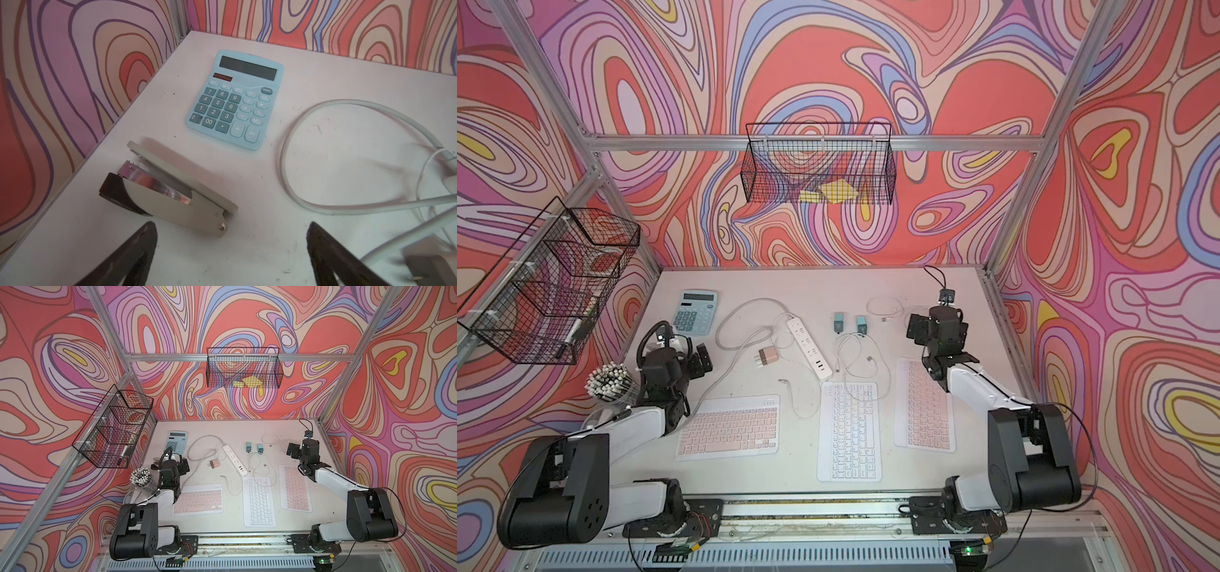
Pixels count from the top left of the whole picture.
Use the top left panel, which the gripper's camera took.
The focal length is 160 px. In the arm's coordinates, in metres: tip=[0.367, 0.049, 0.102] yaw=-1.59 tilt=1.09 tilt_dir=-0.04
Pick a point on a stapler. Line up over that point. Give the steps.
Stapler: pixel (170, 188)
Going straight down, the gripper lands at: (226, 245)
Offset right in the picture ≈ -0.061 m
Offset up in the picture ≈ 0.048 m
Picture right, in the arm's axes = (cos(yaw), sin(yaw)) = (cos(-1.59), sin(-1.59)) = (-0.019, -1.000)
Picture up, in the arm's axes = (-sin(yaw), cos(yaw)) = (1.000, -0.019)
Move = offset right × picture right + offset up × picture up = -0.061 × (-0.019, -1.000) + 0.048 × (1.000, -0.019) = (0.049, 0.060) m
Goal = tip + move = (0.367, 0.049) + (0.049, 0.060) = (0.416, 0.109) m
Distance to move = √(0.049² + 0.060²) = 0.077 m
Lined up already (within 0.02 m)? 0.077 ≥ 0.02, so no
